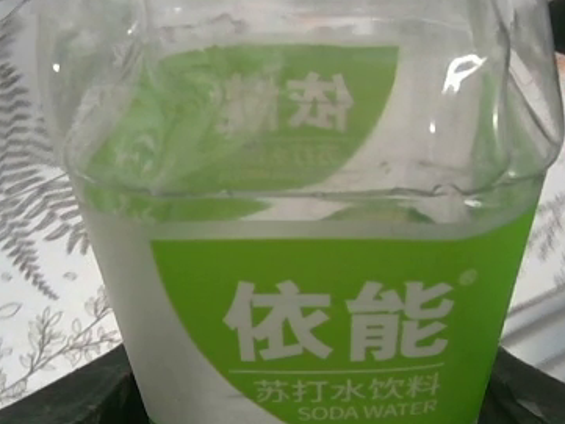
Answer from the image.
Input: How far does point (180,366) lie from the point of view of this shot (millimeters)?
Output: 76mm.
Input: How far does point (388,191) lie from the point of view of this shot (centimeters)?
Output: 6.3cm.
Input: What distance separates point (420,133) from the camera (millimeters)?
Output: 65mm.
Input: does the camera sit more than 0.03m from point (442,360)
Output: Yes.
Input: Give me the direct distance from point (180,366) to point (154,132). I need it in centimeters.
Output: 2.9cm.
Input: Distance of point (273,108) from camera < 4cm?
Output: No.
